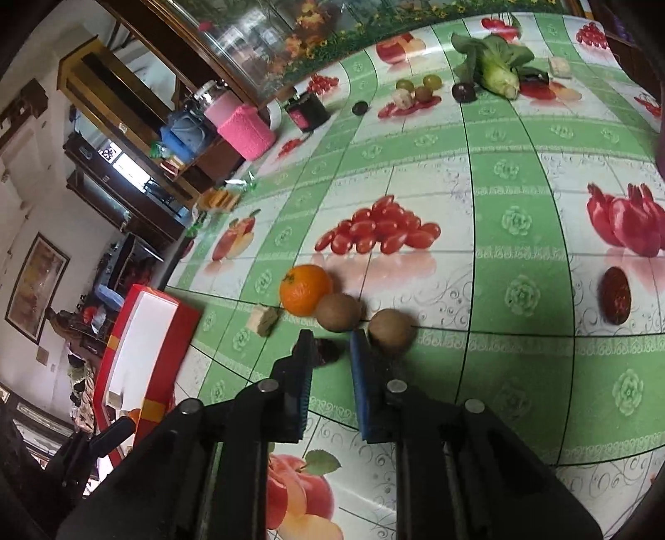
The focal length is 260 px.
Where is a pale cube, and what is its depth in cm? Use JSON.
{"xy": [262, 319], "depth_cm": 17.3}
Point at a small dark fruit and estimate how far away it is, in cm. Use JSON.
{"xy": [326, 351], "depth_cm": 14.3}
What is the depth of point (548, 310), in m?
0.089
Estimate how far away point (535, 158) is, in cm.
12.9
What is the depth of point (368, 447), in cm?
10.5
